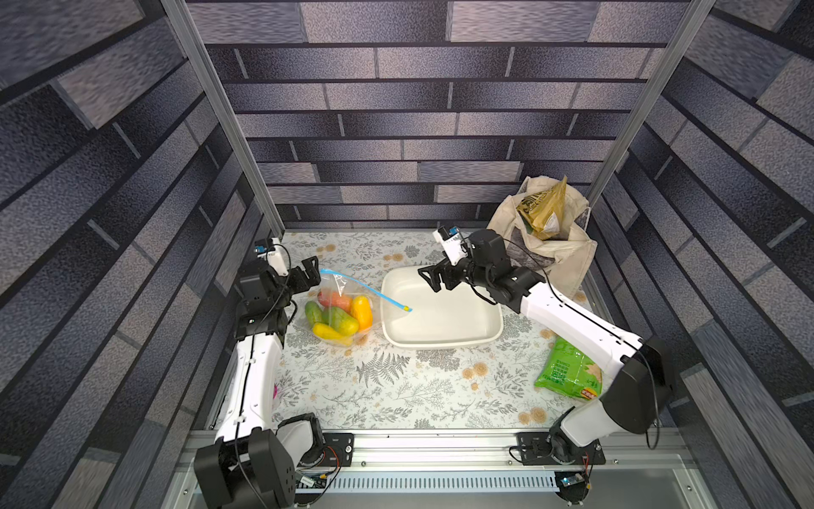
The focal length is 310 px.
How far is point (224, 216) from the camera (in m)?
0.924
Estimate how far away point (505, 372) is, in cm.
88.1
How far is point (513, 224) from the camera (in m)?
0.912
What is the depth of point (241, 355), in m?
0.510
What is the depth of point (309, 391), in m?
0.848
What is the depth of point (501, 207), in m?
0.944
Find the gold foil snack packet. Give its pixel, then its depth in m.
(540, 211), 0.948 m
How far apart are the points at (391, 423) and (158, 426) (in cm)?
52.2
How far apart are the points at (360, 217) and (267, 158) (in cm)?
38.5
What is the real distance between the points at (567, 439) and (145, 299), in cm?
93.3
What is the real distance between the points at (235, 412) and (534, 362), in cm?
76.9
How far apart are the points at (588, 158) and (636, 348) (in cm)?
79.8
